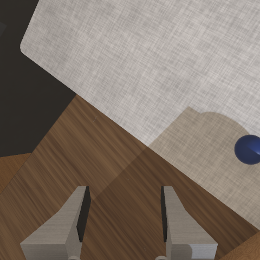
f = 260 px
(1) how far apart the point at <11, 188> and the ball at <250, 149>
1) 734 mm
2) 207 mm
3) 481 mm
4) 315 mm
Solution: 4) 315 mm
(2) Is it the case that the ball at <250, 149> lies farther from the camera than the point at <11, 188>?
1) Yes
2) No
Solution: 2) No
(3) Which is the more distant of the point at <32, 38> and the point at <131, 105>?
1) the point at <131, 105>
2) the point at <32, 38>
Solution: 2) the point at <32, 38>
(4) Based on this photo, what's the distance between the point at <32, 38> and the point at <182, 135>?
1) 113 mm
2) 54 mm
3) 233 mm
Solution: 3) 233 mm
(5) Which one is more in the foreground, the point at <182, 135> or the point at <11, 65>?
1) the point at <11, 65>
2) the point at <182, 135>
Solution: 2) the point at <182, 135>
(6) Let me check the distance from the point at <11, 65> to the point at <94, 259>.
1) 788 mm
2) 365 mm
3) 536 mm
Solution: 3) 536 mm
